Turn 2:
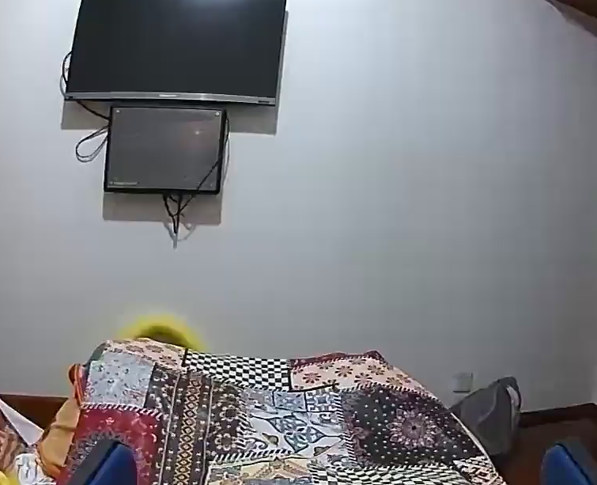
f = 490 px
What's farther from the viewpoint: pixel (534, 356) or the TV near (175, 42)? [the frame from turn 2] pixel (534, 356)
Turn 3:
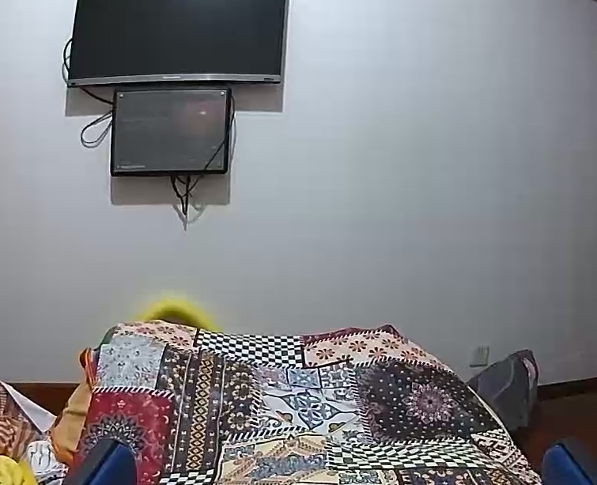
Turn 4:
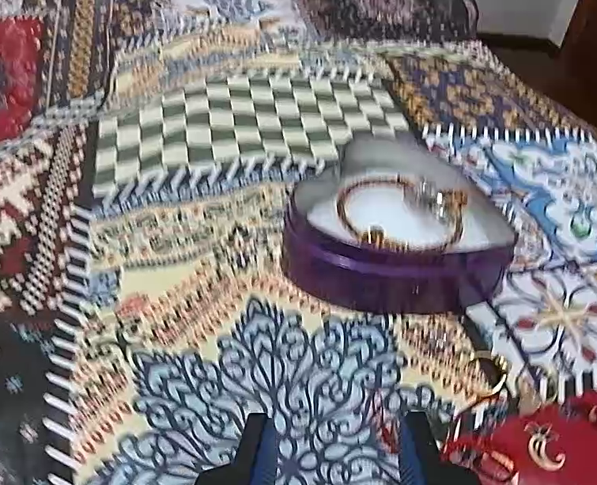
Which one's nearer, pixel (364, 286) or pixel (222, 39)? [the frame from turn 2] pixel (222, 39)
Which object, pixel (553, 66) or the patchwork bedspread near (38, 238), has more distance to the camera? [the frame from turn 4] pixel (553, 66)
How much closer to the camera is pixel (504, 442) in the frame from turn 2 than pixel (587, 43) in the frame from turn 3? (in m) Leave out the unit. 0.25
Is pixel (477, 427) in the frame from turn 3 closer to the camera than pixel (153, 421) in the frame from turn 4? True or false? false
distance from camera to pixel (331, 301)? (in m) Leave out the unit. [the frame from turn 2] 1.77
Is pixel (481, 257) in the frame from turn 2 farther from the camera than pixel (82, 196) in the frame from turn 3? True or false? true
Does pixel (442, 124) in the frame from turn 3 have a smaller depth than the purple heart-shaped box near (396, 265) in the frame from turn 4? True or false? false
